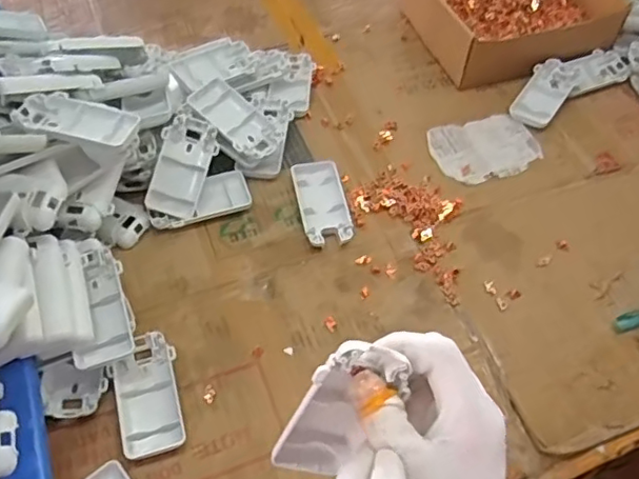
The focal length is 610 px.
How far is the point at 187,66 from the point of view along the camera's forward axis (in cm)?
62.8

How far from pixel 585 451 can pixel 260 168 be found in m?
0.371

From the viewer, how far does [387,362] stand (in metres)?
0.325

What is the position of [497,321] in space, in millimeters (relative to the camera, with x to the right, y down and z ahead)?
(155, 71, 533)

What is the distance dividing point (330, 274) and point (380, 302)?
0.170 feet

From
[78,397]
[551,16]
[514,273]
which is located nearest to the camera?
[78,397]

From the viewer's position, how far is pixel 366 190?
60.4 centimetres

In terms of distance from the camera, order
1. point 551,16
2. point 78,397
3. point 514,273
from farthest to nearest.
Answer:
point 551,16 → point 514,273 → point 78,397

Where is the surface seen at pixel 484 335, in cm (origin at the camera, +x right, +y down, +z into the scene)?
(14.1, 8.2, 52.5)

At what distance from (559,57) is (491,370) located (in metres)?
0.393

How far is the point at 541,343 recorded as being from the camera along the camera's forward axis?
0.522m

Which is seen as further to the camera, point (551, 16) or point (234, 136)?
point (551, 16)

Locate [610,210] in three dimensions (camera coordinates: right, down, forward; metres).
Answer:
(0.292, -0.030, 0.616)

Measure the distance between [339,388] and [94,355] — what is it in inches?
9.09

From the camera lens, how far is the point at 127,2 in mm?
759

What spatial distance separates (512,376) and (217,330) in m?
0.248

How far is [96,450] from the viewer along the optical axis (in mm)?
462

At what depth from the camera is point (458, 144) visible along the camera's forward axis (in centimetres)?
64.4

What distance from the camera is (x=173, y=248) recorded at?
559 millimetres

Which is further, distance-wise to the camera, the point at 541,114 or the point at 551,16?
the point at 551,16

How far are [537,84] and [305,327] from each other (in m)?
0.390

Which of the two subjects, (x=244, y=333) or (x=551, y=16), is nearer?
(x=244, y=333)

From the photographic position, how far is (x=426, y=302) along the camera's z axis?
54.1 cm
